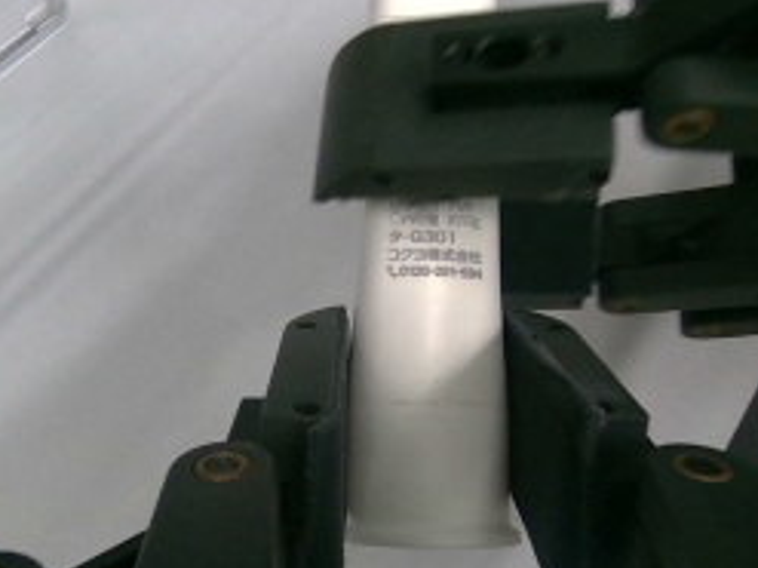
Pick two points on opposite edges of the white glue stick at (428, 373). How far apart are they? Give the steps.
Actual size: about 2.0 cm
Edge pixels: (354, 373), (501, 373)
Apparent size = 501 - 354 = 147 px
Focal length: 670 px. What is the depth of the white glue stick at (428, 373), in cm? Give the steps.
Depth = focal length * actual size / apparent size = 670 * 2.0 / 147 = 9.1 cm
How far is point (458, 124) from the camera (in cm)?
7.0
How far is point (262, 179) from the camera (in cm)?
17.8
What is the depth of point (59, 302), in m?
0.16
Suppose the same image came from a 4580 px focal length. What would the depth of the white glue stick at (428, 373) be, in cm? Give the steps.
Depth = focal length * actual size / apparent size = 4580 * 2.0 / 147 = 62.3 cm
